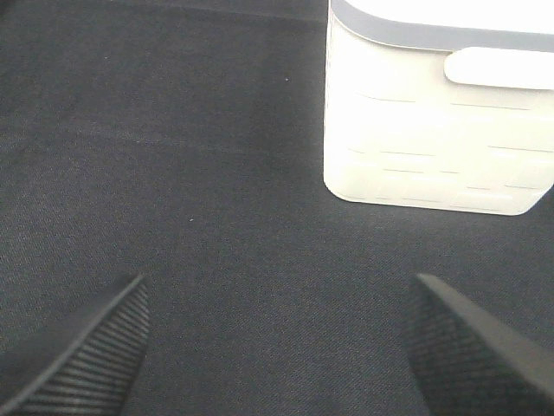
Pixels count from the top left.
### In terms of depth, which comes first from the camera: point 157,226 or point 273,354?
point 273,354

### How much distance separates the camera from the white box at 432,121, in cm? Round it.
32

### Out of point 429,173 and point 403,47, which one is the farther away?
point 429,173

